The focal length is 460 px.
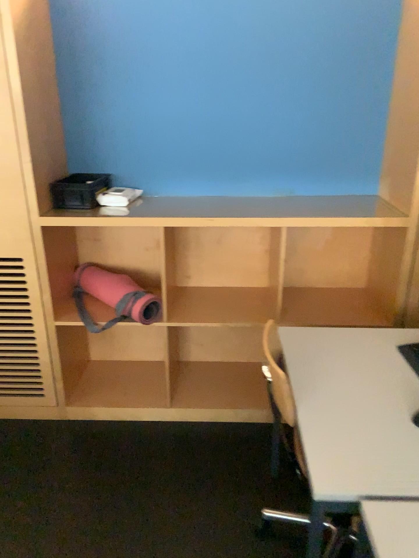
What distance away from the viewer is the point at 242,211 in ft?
7.11

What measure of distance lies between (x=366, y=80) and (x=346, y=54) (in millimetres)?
152

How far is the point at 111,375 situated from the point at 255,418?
0.84m

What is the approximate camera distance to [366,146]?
229 cm

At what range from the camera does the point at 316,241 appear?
2.49 metres

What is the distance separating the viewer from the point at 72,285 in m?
2.38

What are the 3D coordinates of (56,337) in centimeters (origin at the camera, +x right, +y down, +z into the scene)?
(-76, 33, 234)

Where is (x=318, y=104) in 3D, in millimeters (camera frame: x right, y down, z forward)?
(527, -807, 2225)

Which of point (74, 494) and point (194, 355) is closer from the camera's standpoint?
point (74, 494)

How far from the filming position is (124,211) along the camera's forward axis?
83.6 inches

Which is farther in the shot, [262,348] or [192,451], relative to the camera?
[262,348]

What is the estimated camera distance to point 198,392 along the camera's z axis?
251 centimetres

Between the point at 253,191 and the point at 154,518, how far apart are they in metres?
1.56

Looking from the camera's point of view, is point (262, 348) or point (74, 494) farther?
point (262, 348)

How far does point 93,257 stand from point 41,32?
1.10 m

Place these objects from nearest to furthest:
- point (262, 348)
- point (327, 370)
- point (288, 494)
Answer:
point (327, 370) < point (288, 494) < point (262, 348)

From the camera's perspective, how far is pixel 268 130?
7.48 ft

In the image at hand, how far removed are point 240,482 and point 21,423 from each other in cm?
116

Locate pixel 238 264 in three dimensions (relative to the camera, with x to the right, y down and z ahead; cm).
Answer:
(16, -5, 253)

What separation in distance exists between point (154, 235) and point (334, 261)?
0.97 meters

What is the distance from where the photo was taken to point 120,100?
2248mm

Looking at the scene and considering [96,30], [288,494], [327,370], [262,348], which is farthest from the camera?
[262,348]

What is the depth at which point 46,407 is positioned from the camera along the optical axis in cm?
238
